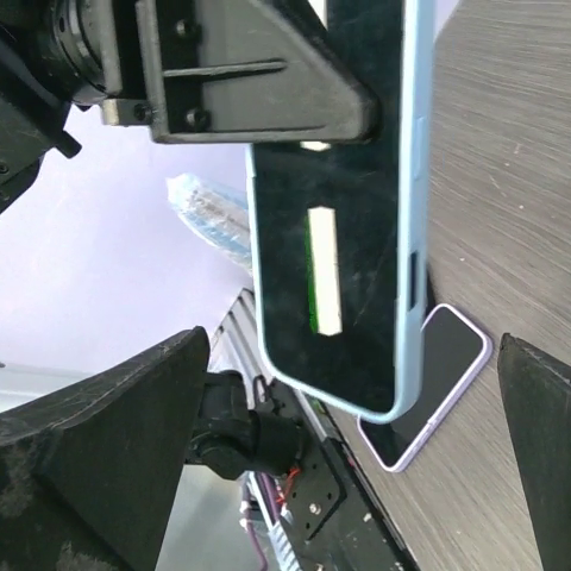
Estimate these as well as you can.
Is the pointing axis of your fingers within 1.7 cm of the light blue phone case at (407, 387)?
no
